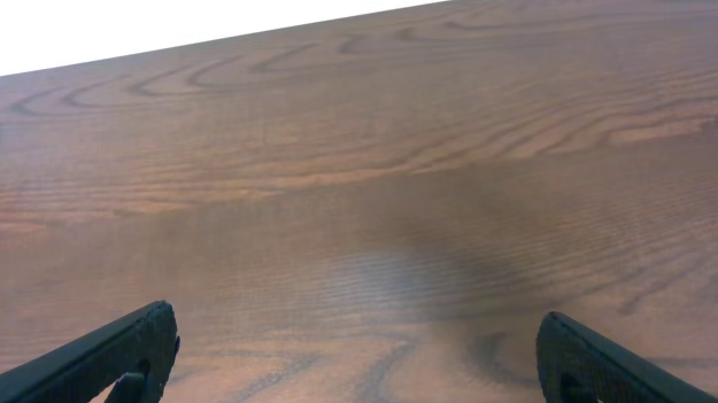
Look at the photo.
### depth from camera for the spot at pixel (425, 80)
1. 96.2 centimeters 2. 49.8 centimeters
2

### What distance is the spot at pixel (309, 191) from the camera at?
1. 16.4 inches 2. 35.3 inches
1

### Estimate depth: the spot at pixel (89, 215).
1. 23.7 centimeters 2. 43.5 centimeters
2

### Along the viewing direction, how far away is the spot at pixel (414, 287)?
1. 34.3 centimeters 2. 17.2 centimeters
1

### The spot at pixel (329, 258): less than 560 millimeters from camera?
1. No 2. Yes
2

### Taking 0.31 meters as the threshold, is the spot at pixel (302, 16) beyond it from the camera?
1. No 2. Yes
2

